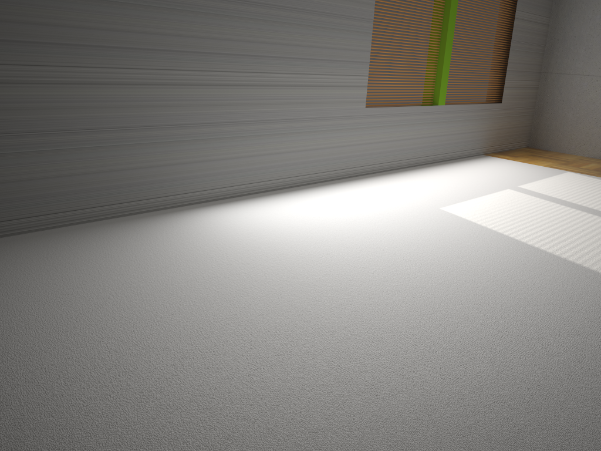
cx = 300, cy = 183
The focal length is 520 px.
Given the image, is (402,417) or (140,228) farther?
(140,228)

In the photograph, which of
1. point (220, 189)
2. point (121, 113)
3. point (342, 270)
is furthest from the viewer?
point (220, 189)

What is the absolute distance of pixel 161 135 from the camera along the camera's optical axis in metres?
3.50

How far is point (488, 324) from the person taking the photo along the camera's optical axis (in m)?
2.31

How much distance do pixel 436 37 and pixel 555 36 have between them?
8.85 ft

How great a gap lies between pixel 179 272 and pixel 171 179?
44.7 inches

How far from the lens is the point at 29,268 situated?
2.58m

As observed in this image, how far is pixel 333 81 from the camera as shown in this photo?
4.53 meters

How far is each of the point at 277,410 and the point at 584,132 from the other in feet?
22.7

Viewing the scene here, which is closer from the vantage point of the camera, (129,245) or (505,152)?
(129,245)

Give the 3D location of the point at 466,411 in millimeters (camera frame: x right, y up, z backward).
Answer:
(552, -754, -1721)

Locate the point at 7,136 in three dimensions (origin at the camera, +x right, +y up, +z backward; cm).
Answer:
(-161, 26, -286)

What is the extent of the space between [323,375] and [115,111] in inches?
85.7

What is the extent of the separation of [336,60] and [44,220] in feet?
8.68

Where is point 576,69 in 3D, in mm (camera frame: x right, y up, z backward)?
(3779, 1572, -7100)

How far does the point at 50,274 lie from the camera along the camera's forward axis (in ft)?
8.29

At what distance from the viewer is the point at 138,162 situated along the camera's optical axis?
343 cm

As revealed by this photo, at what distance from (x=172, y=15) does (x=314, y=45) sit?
132 centimetres

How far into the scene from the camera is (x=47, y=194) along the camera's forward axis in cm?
307

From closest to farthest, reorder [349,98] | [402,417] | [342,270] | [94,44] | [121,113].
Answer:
[402,417] → [342,270] → [94,44] → [121,113] → [349,98]

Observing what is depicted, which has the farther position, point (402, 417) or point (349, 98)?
point (349, 98)

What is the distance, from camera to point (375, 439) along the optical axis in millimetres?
1567

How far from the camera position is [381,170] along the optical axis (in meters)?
5.31
